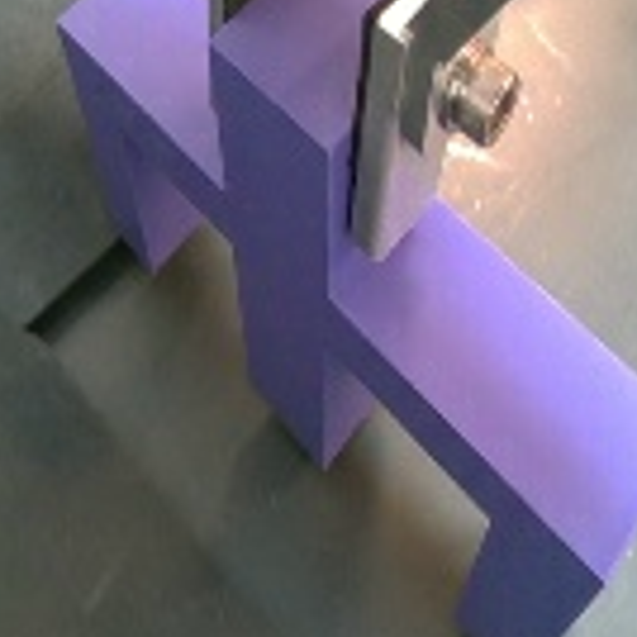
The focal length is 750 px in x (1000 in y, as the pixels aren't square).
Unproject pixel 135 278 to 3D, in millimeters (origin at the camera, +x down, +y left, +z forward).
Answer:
(-10, 62, 247)

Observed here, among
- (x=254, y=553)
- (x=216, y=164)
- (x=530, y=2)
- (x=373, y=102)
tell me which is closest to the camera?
(x=373, y=102)

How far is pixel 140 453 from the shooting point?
0.22 m

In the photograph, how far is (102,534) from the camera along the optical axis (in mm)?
178

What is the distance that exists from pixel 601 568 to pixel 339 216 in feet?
0.23

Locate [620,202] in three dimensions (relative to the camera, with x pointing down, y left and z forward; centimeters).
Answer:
(-3.0, -10.3, 26.0)

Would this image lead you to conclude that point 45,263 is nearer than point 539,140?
Yes

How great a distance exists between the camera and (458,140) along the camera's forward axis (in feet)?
0.90

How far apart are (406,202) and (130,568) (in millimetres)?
92

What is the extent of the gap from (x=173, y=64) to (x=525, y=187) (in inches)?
5.20

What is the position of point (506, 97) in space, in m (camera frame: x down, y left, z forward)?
(-0.026, -0.030, 0.119)

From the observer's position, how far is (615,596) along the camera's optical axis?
20.2 centimetres

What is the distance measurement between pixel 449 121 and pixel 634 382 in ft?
0.20

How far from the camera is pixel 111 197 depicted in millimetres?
237

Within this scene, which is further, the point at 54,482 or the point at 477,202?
the point at 477,202

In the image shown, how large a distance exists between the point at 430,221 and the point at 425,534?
0.07m

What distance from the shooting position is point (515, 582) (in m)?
0.17

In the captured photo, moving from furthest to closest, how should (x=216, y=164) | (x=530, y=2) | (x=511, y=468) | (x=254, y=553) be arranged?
(x=530, y=2) → (x=254, y=553) → (x=216, y=164) → (x=511, y=468)

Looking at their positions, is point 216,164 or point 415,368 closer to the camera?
point 415,368

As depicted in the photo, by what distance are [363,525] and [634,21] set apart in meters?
0.20

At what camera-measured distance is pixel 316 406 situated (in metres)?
0.20

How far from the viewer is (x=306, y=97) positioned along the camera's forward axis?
137 mm

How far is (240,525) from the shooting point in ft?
0.69
